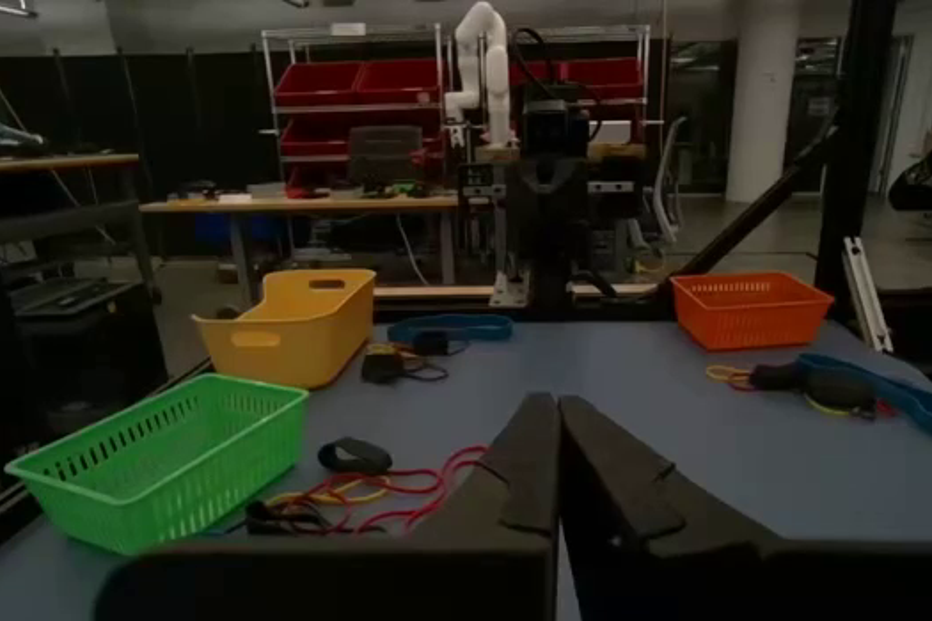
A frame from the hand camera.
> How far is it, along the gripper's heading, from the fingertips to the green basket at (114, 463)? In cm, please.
25.0cm along the approach axis.
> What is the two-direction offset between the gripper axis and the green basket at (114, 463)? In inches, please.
You'd move 11.6in to the left and 7.0in down.
